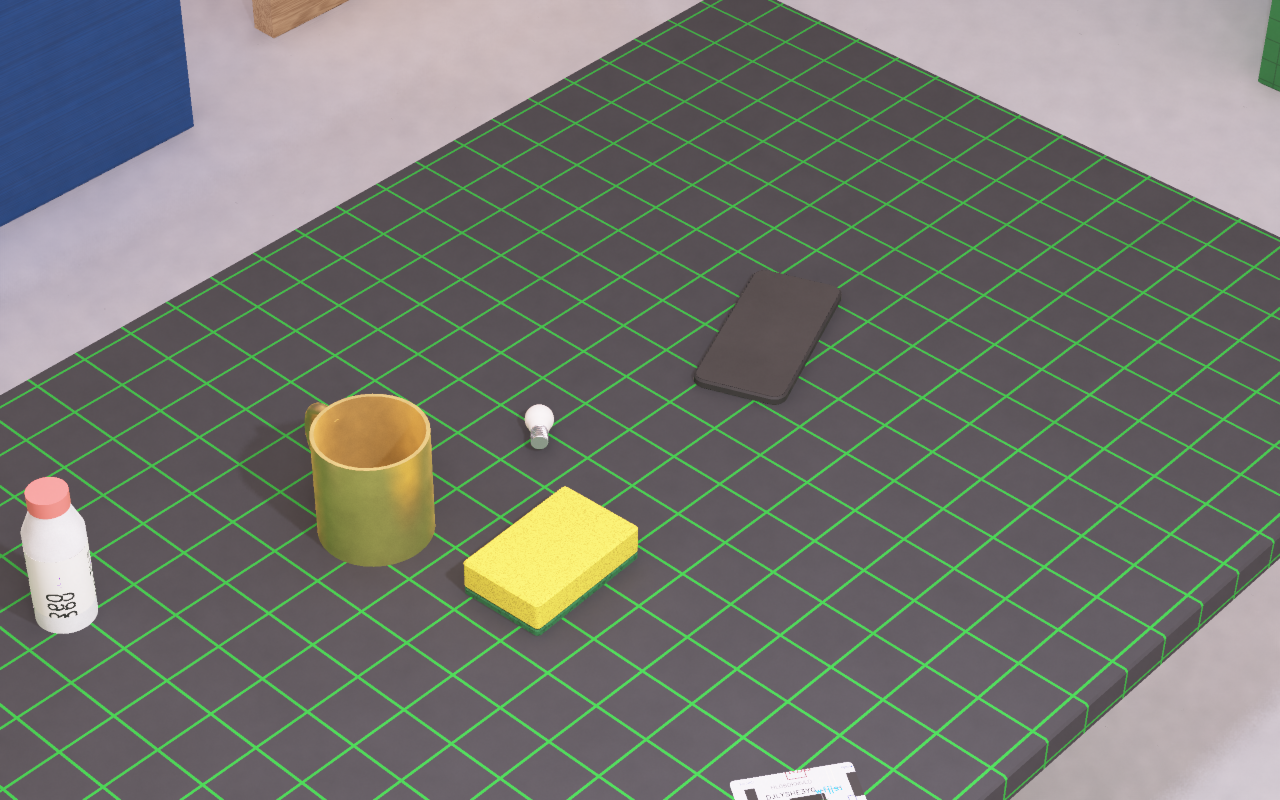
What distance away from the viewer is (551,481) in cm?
211.1

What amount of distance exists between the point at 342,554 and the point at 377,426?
0.100 m

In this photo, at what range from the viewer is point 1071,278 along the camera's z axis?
91.29 inches

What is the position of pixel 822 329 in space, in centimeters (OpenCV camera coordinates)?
(14.8, -5.7, 225.1)

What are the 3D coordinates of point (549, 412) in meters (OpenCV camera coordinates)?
(-0.070, 0.010, 2.145)

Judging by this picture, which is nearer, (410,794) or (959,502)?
(410,794)

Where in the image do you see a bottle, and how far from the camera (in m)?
(57, 558), 1.933 m

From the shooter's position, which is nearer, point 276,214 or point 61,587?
point 61,587

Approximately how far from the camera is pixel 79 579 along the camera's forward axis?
6.414ft

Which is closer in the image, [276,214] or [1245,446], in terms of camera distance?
[1245,446]

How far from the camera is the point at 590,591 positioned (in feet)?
6.592

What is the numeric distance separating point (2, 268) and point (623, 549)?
65.85 inches

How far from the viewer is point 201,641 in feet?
6.473

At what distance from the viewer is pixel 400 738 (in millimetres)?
1901

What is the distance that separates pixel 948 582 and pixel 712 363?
11.71 inches

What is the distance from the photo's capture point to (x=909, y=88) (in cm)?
254.4

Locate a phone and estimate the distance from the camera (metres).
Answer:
(768,337), 2.239 metres

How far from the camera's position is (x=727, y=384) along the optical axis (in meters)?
2.192

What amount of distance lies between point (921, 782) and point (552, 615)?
0.962ft
